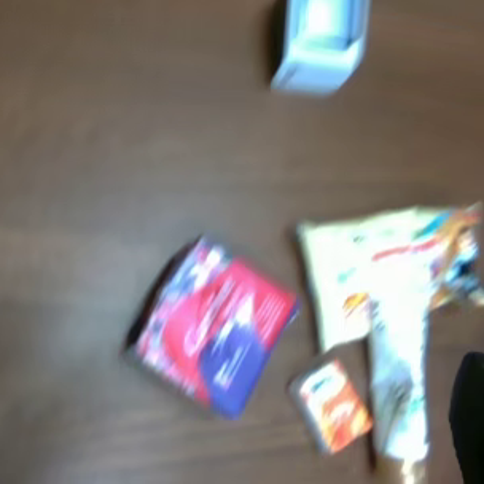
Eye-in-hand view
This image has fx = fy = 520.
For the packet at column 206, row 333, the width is 122 millimetres.
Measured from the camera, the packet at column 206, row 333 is 472 millimetres away.
